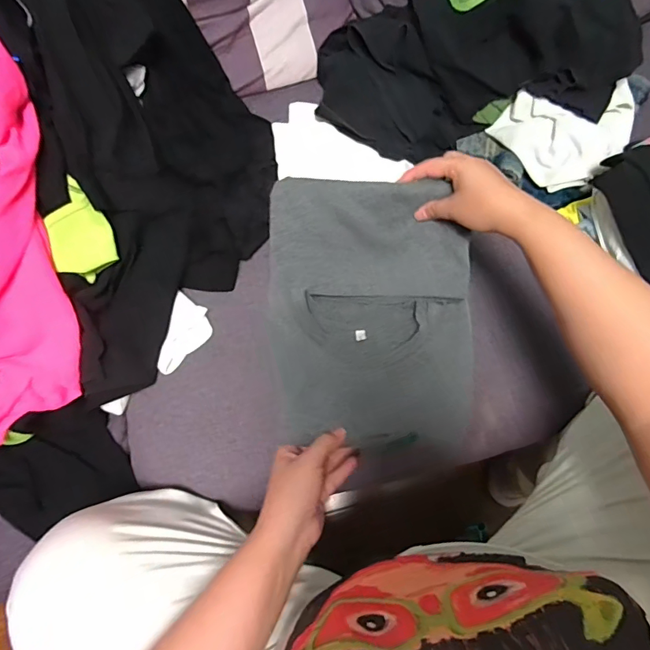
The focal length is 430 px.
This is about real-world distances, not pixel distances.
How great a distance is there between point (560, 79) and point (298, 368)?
580 millimetres

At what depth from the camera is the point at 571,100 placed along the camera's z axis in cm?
62.6

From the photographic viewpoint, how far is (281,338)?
1.601ft

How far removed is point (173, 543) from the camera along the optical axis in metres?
0.431

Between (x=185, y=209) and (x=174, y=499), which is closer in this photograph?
(x=174, y=499)

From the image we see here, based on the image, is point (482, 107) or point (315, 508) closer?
point (315, 508)

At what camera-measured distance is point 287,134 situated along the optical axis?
2.218 ft

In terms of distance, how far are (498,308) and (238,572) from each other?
48.0 centimetres

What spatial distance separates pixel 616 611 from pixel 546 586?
50 mm

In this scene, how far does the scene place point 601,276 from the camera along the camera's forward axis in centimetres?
36.9

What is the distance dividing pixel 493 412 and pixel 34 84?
684 millimetres

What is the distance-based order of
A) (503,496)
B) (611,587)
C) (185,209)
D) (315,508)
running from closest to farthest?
(611,587) < (315,508) < (185,209) < (503,496)

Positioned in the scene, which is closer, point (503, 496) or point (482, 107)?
point (482, 107)

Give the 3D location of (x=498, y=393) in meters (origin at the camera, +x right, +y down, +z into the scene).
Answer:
(0.243, 0.096, 0.582)

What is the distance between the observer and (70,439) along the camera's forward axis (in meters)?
0.580

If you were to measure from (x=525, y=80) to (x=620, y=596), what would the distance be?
2.162 feet

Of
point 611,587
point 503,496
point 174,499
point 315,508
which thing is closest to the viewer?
point 611,587

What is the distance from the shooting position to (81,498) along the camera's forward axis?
567 millimetres

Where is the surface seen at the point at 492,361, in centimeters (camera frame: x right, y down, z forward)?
(23.9, 5.3, 59.5)

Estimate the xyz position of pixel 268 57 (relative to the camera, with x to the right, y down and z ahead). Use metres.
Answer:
(-0.084, -0.413, 0.687)

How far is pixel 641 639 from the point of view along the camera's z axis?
0.214 meters

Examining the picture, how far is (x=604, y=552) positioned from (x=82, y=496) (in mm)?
607

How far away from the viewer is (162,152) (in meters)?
0.604
